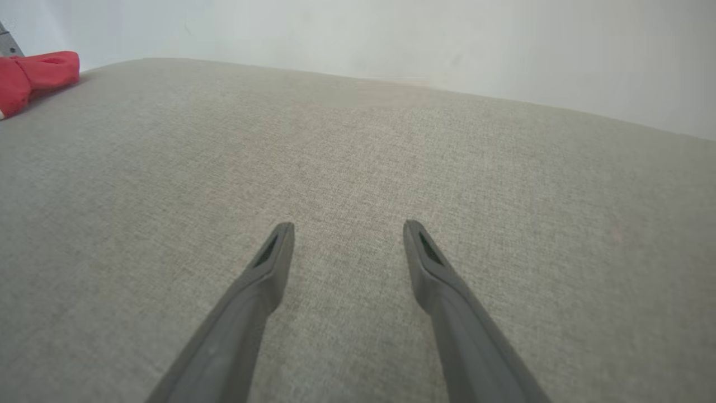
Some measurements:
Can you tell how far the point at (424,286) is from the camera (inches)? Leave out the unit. 3.4
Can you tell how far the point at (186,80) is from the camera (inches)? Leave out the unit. 11.0
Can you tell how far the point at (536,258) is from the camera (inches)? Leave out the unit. 4.4
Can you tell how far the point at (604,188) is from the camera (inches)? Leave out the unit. 5.8
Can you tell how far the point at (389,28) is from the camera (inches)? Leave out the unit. 16.8
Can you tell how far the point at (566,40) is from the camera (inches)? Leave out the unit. 13.8
